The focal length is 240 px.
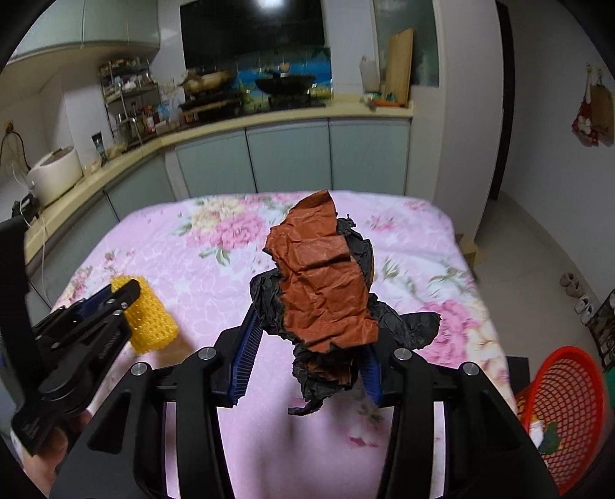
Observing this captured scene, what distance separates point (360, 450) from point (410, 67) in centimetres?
118.3

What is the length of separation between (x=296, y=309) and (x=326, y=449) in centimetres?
13.5

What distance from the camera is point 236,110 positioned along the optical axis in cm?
101.8

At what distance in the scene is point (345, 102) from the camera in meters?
1.084

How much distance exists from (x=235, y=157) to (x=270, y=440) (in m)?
1.063

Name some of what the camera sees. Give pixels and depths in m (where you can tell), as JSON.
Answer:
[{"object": "red mesh basket", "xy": [565, 407]}, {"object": "table", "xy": [442, 292], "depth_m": 0.220}]

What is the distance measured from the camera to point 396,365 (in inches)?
2.76

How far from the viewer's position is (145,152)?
776 mm

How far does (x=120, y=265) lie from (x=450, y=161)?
102.5 cm

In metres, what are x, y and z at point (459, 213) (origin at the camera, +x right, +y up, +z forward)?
(0.681, 0.172, 0.879)

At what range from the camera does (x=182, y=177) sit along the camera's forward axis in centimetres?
102.4

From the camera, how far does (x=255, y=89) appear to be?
3.989 feet

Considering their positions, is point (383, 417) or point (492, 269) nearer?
point (383, 417)

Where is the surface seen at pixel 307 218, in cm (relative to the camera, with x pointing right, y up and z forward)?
(0.1, 1.2, 8.5)

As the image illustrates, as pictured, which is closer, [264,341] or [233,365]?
[233,365]

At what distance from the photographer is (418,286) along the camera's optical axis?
0.231 meters

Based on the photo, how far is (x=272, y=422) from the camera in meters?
0.145

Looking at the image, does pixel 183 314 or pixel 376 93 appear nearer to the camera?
pixel 183 314
